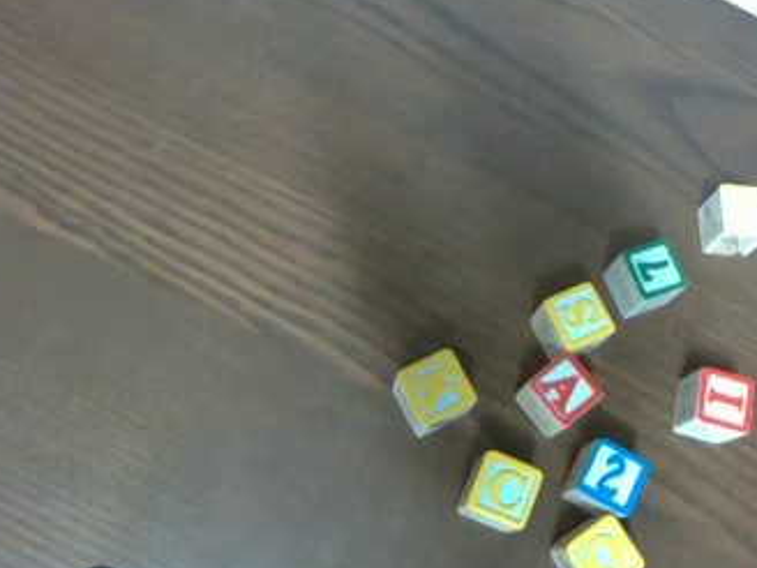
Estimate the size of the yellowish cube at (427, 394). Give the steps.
True span ≈ 3.3 cm
Edge pixels: (403, 407), (465, 376)
Apparent span = sqrt((465 - 403)^2 + (407 - 376)^2) = 69 px
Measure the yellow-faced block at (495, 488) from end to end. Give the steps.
True span ≈ 3.3 cm
Edge pixels: (469, 478), (533, 504)
Apparent span = sqrt((533 - 469)^2 + (504 - 478)^2) = 69 px
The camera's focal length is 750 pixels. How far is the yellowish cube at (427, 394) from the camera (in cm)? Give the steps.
Distance from the camera = focal length * true span / apparent span = 750 * 3.3 / 69 = 35.9 cm
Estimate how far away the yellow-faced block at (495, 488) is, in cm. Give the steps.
Distance from the camera = focal length * true span / apparent span = 750 * 3.3 / 69 = 35.9 cm
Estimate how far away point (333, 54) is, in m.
0.441
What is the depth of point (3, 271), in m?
0.369
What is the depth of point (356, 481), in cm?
37.2
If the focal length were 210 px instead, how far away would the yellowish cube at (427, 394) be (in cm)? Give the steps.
Distance from the camera = focal length * true span / apparent span = 210 * 3.3 / 69 = 10.0 cm
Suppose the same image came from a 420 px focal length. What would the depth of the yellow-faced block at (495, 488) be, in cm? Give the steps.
Distance from the camera = focal length * true span / apparent span = 420 * 3.3 / 69 = 20.1 cm
